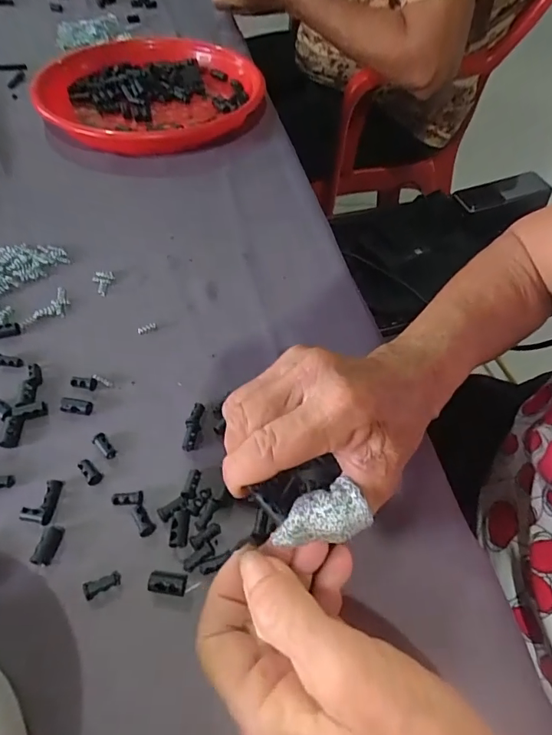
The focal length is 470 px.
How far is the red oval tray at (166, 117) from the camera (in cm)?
53.1
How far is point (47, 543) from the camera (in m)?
0.24
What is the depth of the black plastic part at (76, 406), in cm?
29.8
